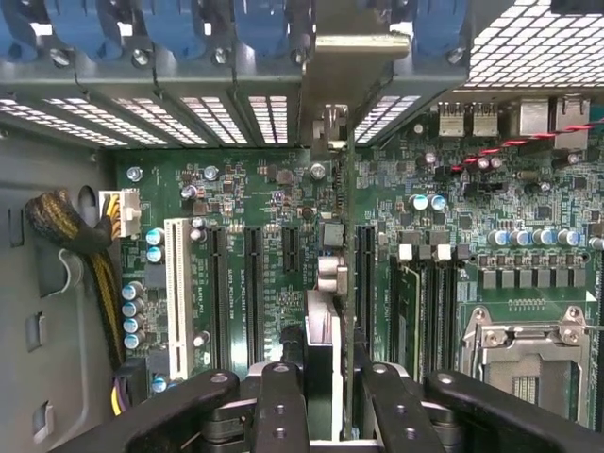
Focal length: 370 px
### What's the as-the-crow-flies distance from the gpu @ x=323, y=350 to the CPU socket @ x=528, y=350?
Best guess: 15.7 cm.

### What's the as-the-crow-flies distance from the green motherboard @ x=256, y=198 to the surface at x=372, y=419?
Best guess: 14.0 cm.

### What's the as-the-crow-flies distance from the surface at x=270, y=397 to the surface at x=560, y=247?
Best guess: 20.1 cm.

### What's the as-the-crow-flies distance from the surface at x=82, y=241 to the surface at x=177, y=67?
Best guess: 8.6 cm.

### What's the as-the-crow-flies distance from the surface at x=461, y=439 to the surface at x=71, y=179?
Best guess: 18.6 cm.

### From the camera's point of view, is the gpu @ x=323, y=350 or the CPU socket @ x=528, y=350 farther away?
The CPU socket sits farther back.

